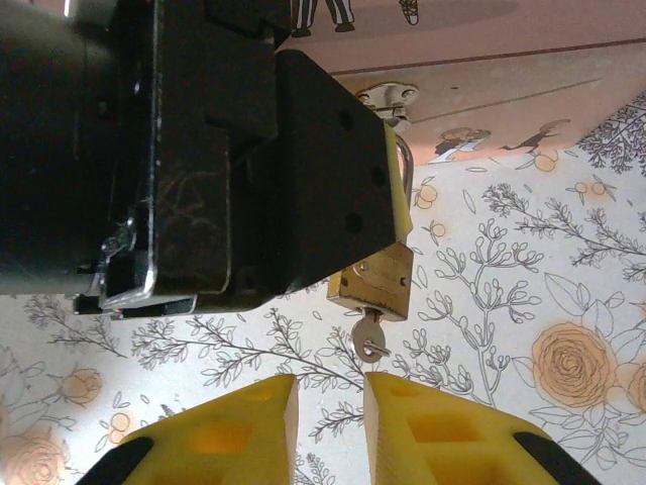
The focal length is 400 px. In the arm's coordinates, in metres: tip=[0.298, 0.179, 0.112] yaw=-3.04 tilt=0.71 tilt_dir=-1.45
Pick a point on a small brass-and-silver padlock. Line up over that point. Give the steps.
Small brass-and-silver padlock: pixel (373, 287)
Going straight down, the gripper lands at: (331, 371)
Error right in the picture ~ 0.014 m
Error up in the picture ~ 0.030 m
Picture right, in the arm's axes = (cos(yaw), sin(yaw)) = (cos(-3.04), sin(-3.04)) = (-0.995, -0.101)
Picture up, in the arm's axes = (-sin(yaw), cos(yaw)) = (0.101, -0.995)
Move = error right * picture right + error up * picture up = 0.014 * (-0.995, -0.101) + 0.030 * (0.101, -0.995) = (-0.011, -0.031) m
Target = tip + move = (0.298, 0.179) + (-0.011, -0.031) = (0.287, 0.148) m
Distance to move = sqrt((-0.011)**2 + (-0.031)**2) = 0.033 m
Lined up before moving (within 0.02 m)? 0.033 >= 0.02, so no
